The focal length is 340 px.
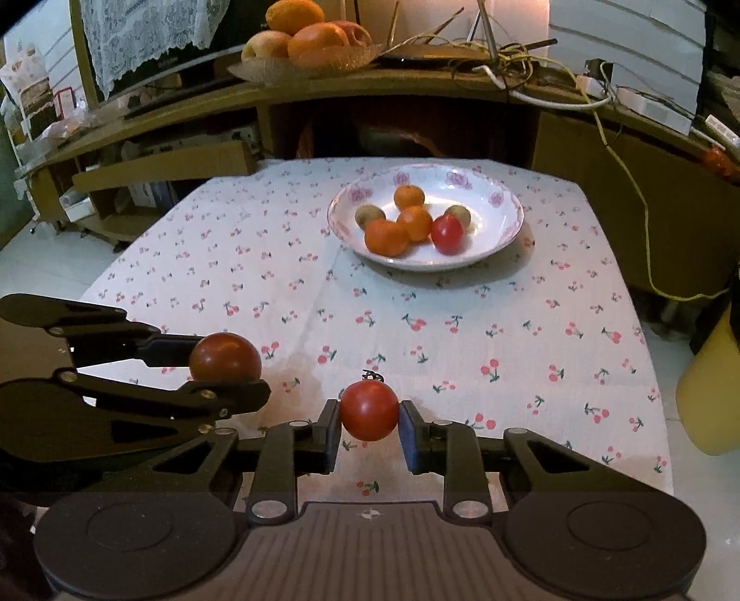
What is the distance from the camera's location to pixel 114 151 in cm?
54.5

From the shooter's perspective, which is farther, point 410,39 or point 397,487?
point 410,39

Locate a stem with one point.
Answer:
[373,376]

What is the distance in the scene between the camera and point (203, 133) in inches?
18.78

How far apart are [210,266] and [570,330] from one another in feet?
1.077

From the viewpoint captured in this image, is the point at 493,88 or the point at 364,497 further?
the point at 493,88

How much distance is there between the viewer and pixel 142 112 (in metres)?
0.553

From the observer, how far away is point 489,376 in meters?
0.207

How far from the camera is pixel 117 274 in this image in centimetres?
32.3

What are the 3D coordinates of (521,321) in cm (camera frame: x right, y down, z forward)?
(10.8, -0.3, 23.3)

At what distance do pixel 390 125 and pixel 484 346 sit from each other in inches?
15.32

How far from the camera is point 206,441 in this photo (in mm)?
79

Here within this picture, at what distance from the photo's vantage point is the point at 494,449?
0.275 ft

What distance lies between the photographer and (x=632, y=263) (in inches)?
16.57

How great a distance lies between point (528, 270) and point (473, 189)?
116mm

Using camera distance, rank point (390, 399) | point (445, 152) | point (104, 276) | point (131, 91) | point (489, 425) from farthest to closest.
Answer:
point (131, 91)
point (445, 152)
point (104, 276)
point (489, 425)
point (390, 399)

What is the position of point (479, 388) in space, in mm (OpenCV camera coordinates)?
(66, 39, 203)

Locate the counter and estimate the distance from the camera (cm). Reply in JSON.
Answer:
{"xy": [153, 273], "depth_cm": 31.9}

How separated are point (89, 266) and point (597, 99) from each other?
137.2 cm
